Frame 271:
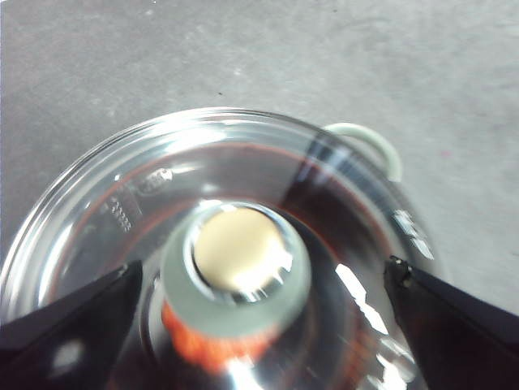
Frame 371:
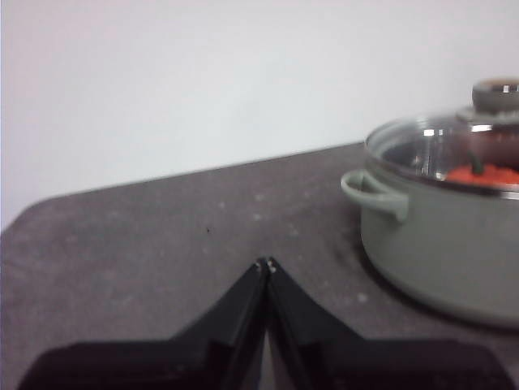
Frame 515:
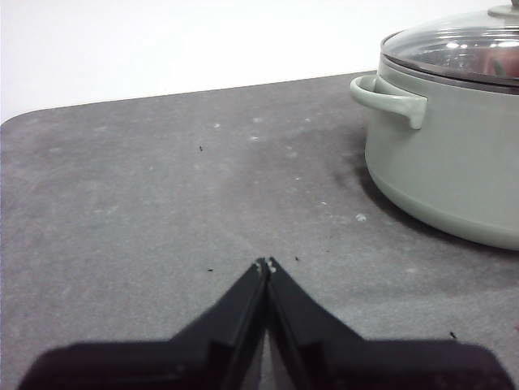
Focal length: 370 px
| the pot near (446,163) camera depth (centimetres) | 27.7 |
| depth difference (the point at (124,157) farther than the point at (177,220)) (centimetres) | 13.3 |
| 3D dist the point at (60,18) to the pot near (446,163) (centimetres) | 66.5 |
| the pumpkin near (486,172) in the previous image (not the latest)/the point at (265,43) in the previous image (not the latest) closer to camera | pumpkin near (486,172) in the previous image (not the latest) |
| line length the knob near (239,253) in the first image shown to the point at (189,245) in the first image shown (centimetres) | 2.2 |
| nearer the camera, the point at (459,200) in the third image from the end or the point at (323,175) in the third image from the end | point at (323,175) in the third image from the end |
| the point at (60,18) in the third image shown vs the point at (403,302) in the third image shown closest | point at (403,302) in the third image shown |
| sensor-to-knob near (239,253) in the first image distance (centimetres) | 16.0 |
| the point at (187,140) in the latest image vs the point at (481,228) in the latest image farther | point at (187,140) in the latest image |
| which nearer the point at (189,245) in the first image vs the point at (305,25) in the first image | point at (189,245) in the first image |
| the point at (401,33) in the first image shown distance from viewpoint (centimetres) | 52.5 |
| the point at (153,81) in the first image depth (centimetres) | 44.0 |
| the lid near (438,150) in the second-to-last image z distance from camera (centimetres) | 43.7 |
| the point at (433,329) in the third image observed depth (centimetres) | 24.2 |
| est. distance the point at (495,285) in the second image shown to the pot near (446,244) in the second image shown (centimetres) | 4.5 |
